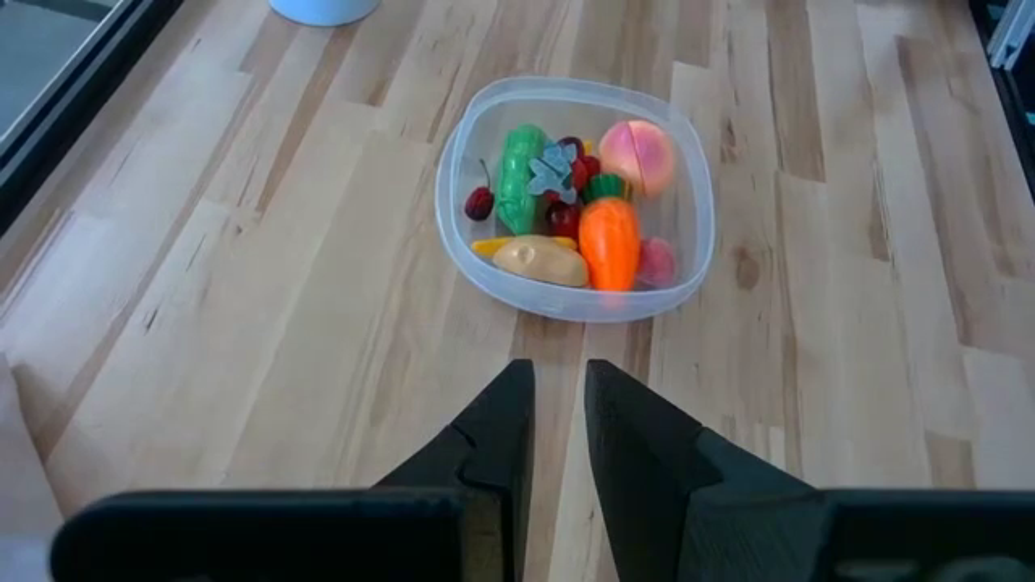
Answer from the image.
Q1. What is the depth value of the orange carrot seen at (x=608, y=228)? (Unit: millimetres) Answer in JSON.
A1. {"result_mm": 314}

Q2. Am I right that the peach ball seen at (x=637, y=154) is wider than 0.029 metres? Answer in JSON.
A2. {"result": true}

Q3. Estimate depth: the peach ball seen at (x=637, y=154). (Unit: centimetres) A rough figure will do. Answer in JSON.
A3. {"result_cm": 34}

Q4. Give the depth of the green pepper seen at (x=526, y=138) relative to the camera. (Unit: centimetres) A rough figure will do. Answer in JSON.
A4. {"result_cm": 35}

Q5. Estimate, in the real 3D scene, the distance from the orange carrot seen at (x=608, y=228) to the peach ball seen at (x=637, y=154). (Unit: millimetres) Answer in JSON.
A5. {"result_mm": 62}

